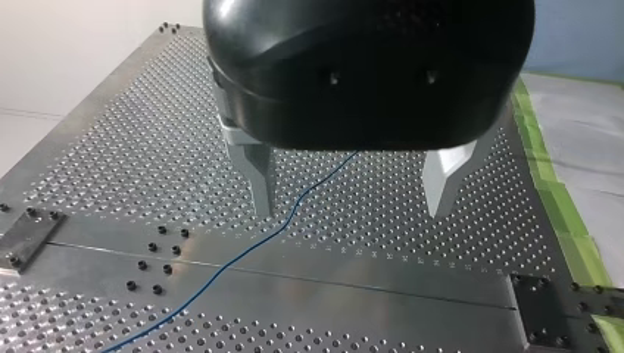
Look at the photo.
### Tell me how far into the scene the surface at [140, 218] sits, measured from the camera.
Roughly 59.6 centimeters

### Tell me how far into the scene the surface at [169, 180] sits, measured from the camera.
Roughly 66.0 centimeters

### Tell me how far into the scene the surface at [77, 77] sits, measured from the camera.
Roughly 176.5 centimeters

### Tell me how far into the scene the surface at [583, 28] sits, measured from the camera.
Roughly 117.7 centimeters

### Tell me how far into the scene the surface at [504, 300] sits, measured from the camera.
Roughly 53.7 centimeters

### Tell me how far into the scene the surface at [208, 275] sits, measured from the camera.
Roughly 53.2 centimeters

